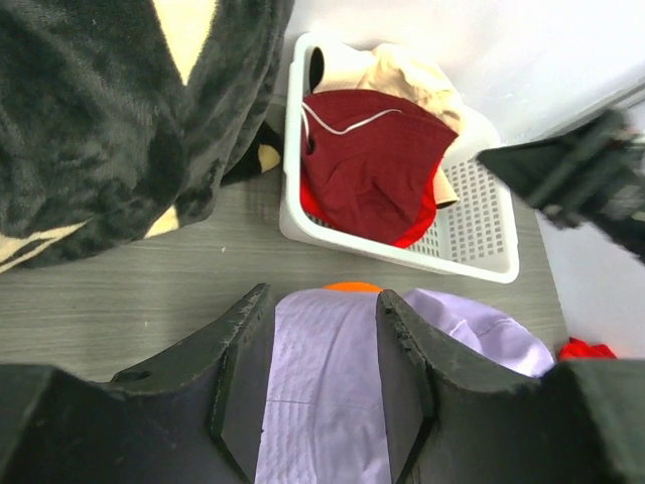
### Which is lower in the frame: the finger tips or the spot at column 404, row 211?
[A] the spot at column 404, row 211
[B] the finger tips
[B]

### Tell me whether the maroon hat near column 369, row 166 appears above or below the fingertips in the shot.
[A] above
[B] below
[A]

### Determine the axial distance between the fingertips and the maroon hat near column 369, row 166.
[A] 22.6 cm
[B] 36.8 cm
[B]

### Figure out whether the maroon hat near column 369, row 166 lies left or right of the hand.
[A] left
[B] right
[B]

